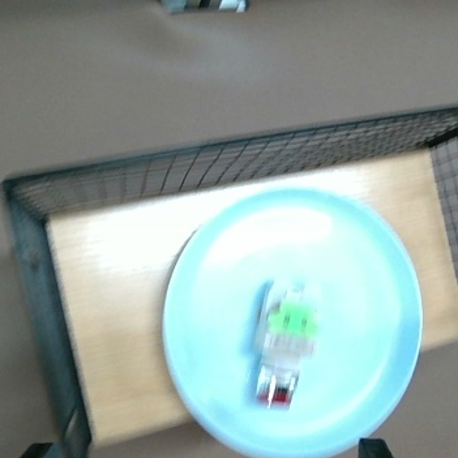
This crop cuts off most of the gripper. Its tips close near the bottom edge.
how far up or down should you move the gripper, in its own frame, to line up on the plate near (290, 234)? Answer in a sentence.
Seen from the wrist camera, the plate near (290, 234) sits off the gripper axis vertically, at 62 mm up.
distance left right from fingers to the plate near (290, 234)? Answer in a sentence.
The lateral shift required before the jaws line up with the plate near (290, 234) is 43 mm to the right.
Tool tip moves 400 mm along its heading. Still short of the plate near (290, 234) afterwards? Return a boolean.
false
